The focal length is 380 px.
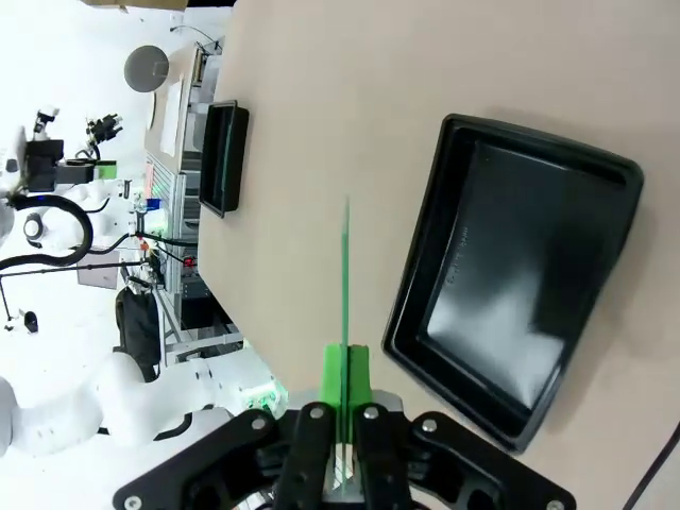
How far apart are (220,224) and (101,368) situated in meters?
0.406

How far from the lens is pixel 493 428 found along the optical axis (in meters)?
0.223

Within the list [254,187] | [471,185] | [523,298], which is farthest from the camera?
[254,187]

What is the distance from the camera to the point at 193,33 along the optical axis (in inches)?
103.84

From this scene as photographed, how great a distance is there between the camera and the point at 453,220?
10.76 inches

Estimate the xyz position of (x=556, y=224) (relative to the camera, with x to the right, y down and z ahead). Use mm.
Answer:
(137, -25, 213)

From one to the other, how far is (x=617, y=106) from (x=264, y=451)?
0.248m

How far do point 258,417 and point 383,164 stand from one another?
278mm

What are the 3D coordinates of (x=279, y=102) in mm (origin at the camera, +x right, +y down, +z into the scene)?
(-81, -220, 480)

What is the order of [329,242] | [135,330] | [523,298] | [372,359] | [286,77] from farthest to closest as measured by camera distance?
[135,330], [286,77], [329,242], [372,359], [523,298]

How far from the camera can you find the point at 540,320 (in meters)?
0.225

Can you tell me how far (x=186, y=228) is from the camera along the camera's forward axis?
1.697m

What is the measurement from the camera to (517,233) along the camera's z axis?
236 mm

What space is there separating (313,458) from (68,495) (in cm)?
285.5

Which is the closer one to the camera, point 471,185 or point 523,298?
point 523,298

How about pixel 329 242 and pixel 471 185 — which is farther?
pixel 329 242

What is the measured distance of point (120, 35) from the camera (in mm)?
2309

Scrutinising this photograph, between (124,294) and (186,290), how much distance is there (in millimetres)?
345

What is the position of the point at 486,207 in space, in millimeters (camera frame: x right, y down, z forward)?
(104, -41, 255)

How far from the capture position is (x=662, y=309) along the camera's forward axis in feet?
0.518

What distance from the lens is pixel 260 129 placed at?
52.8 centimetres

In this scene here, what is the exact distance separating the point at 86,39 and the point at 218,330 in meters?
2.621
